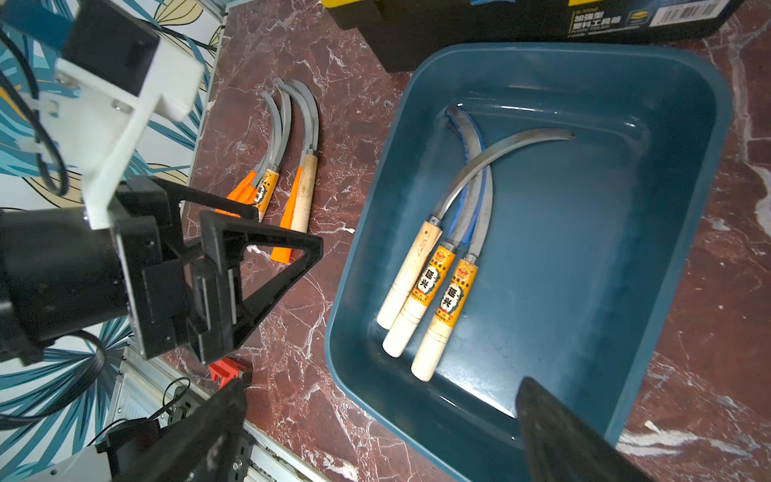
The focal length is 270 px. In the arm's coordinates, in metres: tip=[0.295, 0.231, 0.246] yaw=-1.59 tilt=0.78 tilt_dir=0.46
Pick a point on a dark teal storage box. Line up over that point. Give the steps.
Dark teal storage box: at (600, 199)
Where the gripper would land: (466, 328)
Error right in the picture ≈ 0.133 m
Error up in the picture ≈ 0.118 m
Picture right, in the arm's axes = (cos(yaw), sin(yaw)) = (cos(-1.59), sin(-1.59)) = (-0.019, -1.000)
Picture up, in the arm's axes = (-sin(yaw), cos(yaw)) = (1.000, -0.019)
Move = error right * picture right + error up * picture up = 0.133 * (-0.019, -1.000) + 0.118 * (1.000, -0.019) = (0.115, -0.135) m
Target = tip + move = (0.295, 0.231) + (0.115, -0.135) = (0.410, 0.096) m
Distance to move = sqrt(0.115^2 + (-0.135)^2) = 0.177 m
Lined up to begin with (within 0.02 m)? 0.177 >= 0.02, so no
